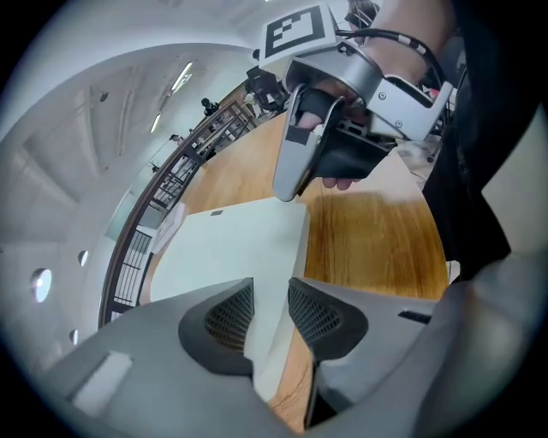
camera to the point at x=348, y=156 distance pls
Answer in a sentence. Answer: The point at x=348, y=156 sits about 10.7 cm away.
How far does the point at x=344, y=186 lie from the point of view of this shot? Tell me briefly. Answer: Close to 13.7 cm.
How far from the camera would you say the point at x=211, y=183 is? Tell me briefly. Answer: Around 51.3 cm.
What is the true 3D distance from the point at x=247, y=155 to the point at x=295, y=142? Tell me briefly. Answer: Looks like 41.6 cm.
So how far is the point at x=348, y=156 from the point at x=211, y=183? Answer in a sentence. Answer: They're about 52.9 cm apart.
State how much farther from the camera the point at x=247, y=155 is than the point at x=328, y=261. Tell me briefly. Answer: About 31.2 cm further away.
